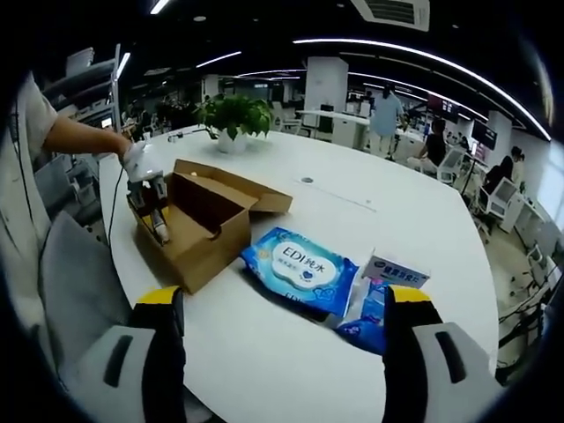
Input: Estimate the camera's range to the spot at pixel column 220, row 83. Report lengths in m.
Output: 5.007 meters
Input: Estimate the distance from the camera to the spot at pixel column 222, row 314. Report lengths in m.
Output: 0.237 meters
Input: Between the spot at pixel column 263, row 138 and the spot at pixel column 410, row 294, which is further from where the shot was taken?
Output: the spot at pixel column 263, row 138
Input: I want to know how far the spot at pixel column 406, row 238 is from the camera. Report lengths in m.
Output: 0.388 meters
